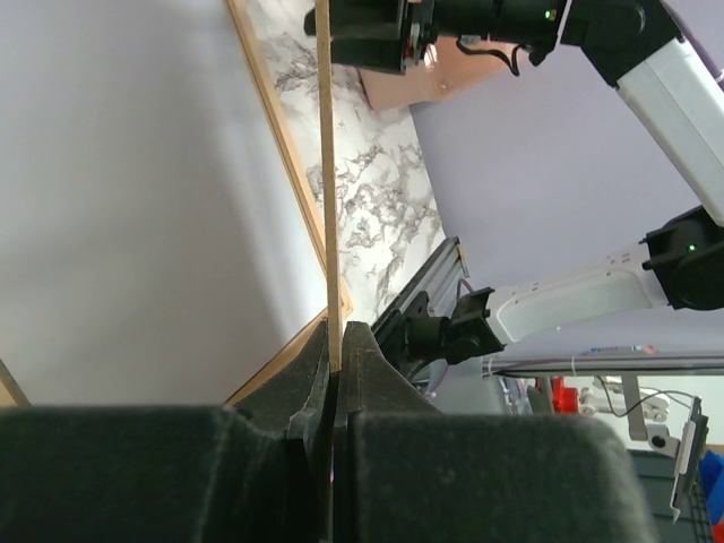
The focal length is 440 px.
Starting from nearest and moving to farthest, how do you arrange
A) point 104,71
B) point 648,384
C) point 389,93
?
point 104,71, point 389,93, point 648,384

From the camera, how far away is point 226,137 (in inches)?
16.21

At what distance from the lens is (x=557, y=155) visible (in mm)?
750

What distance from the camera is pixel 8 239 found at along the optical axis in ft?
0.844

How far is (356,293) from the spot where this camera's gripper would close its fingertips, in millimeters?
423

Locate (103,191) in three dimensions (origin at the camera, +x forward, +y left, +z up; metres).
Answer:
(0.308, 0.183, 0.060)

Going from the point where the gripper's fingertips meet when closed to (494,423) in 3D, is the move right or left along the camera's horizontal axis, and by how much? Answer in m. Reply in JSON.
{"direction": "right", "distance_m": 0.016}

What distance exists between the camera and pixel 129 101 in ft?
1.089

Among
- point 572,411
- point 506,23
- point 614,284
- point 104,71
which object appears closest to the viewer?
point 104,71

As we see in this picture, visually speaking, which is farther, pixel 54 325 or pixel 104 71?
pixel 104 71

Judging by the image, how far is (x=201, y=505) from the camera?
29 millimetres

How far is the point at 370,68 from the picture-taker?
0.437m

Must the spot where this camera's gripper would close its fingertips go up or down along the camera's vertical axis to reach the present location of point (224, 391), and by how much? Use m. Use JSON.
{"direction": "down", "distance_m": 0.079}

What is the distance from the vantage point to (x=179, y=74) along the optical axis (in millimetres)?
373

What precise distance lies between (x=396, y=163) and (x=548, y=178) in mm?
276

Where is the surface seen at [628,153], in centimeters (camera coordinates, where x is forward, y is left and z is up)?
(70.2, -42.1, 19.8)

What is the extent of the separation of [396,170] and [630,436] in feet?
2.298

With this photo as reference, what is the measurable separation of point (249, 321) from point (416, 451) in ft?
1.302

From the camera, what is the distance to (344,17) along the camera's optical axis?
0.349m

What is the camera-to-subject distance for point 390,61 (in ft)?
1.407

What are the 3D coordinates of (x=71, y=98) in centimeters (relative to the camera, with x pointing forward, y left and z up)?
(29.6, 19.8, 12.0)

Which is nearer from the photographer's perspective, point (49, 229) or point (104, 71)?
point (49, 229)

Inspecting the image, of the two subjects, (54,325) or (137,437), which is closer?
(137,437)

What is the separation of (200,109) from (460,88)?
35.1 centimetres

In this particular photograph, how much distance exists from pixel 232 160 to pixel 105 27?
136 mm

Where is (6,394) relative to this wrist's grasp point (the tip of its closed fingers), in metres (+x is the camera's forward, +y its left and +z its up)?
(0.098, 0.196, -0.047)

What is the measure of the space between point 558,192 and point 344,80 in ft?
1.388
